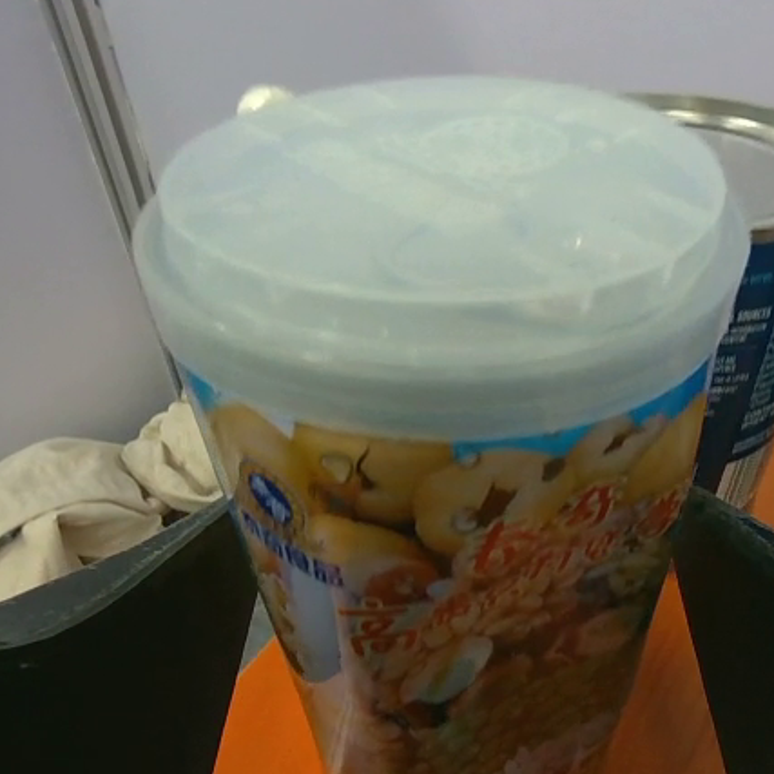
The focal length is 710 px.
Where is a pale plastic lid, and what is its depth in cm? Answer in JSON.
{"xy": [421, 258], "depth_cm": 6.3}
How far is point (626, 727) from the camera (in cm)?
17.8
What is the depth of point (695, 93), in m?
0.340
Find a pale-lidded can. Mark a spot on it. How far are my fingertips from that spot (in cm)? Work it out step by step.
Where the fingertips would meet: pixel (466, 508), depth: about 14.9 cm
Pale-lidded can: pixel (441, 298), depth: about 5.9 cm
Forward = object depth - fingertip depth = 5.9 - 14.9 = -9.0 cm
Right of the fingertips: about -0.1 cm
Down from the fingertips: about -2.8 cm
Distance = sqrt(forward^2 + right^2 + down^2) = sqrt((-9.0)^2 + (-0.1)^2 + (-2.8)^2) = 9.4 cm
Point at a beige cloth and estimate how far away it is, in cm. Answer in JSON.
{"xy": [22, 521], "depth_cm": 52.1}
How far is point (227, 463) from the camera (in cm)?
7.5
